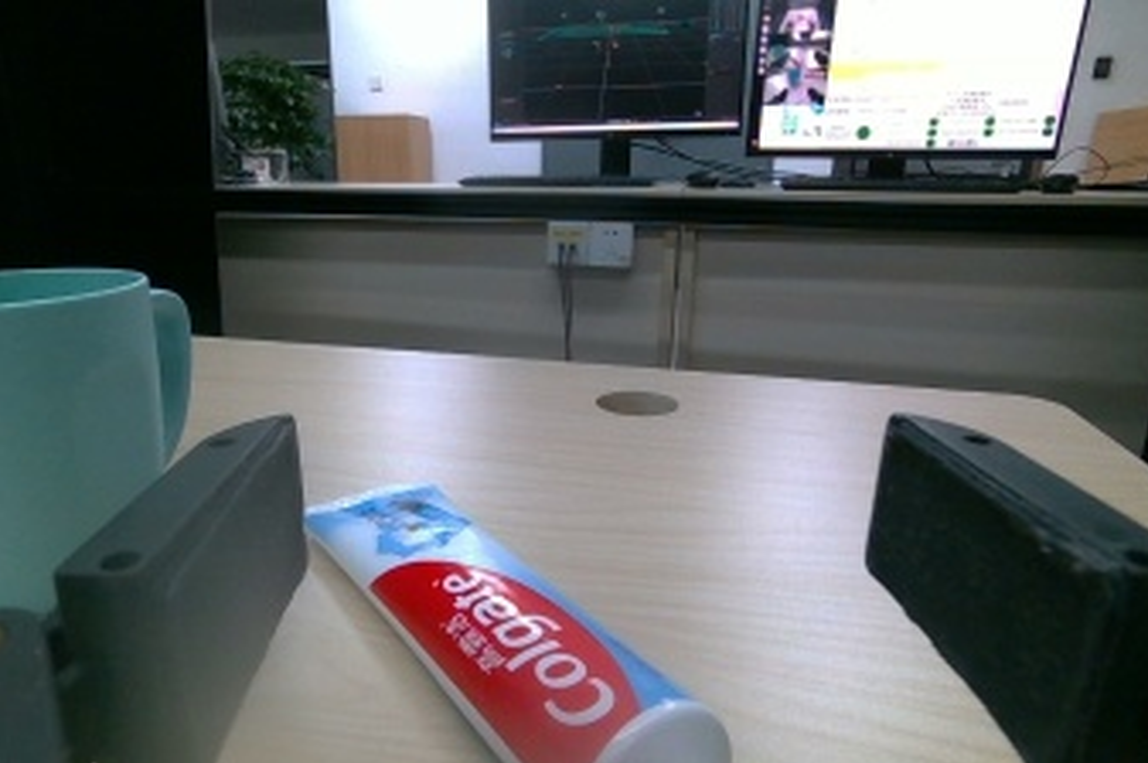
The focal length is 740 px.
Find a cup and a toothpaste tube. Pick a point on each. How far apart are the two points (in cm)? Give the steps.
Cup: at (15, 366), depth ≈ 20.4 cm
Toothpaste tube: at (611, 744), depth ≈ 13.6 cm
Offset across the image ≈ 17.4 cm
Depth offset = 20.4 - 13.6 = 6.8 cm
Distance = sqrt(offset across the image^2 + depth offset^2) = sqrt(17.4^2 + 6.8^2) = 18.7 cm
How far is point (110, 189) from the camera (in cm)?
137.3
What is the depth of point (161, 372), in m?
0.29
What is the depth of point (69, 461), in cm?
22.3
